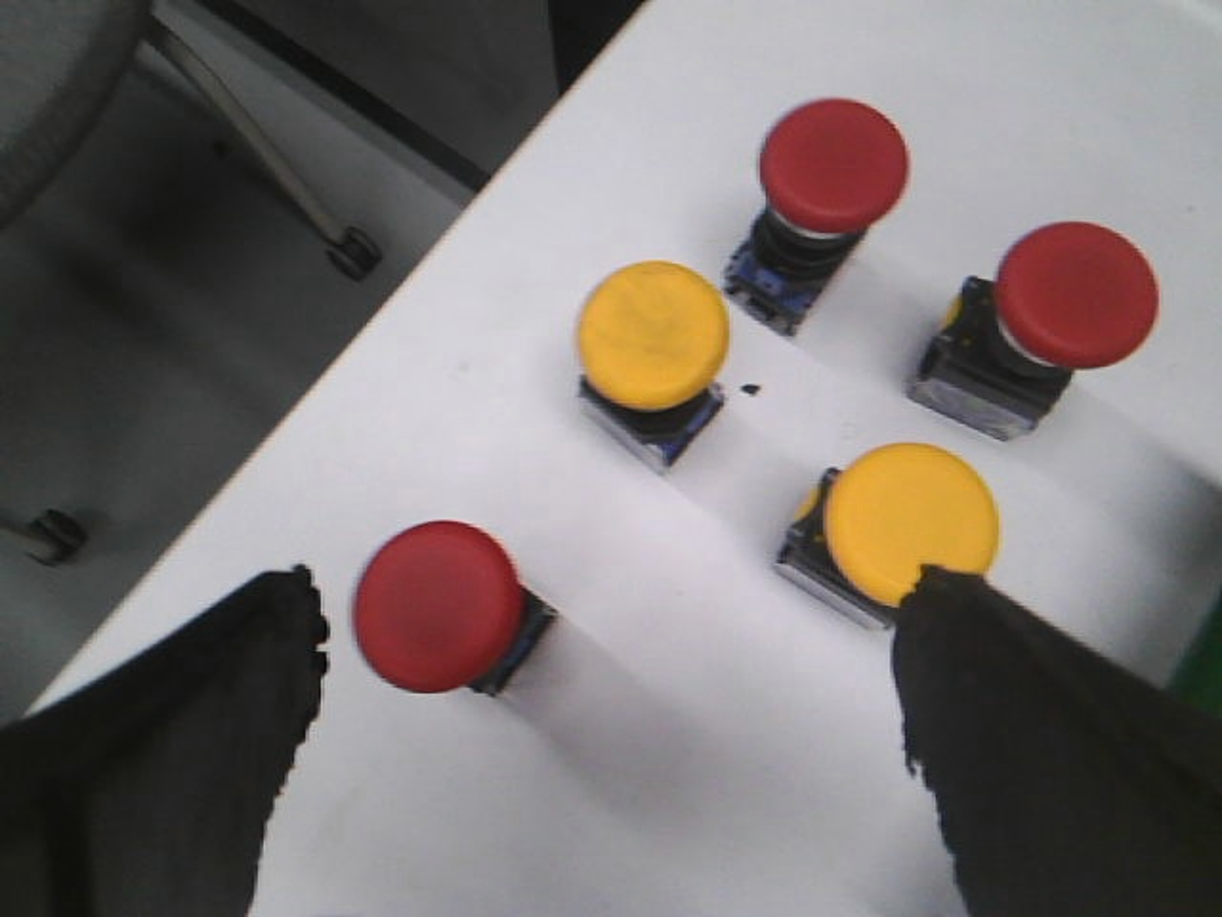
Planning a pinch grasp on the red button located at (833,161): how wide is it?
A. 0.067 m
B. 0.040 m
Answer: B
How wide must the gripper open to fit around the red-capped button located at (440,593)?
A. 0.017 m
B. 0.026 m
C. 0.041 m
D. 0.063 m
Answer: C
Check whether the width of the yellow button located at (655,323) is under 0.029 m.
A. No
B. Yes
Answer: A
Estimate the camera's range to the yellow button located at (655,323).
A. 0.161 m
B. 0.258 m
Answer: B
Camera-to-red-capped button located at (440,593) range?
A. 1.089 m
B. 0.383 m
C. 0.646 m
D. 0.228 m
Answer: D
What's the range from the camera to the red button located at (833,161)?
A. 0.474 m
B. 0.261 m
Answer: B
